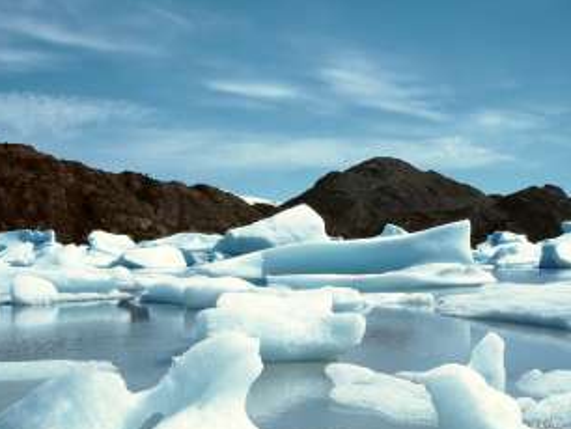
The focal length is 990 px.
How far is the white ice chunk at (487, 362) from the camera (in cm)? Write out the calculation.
Opposite edges: (492, 331), (492, 388)
Physical size ≈ 18.8 cm
Size in pixels = 388 - 331 = 57 px
Distance = focal length × physical size / size in pixels = 990 × 18.8 / 57 = 326.5 cm
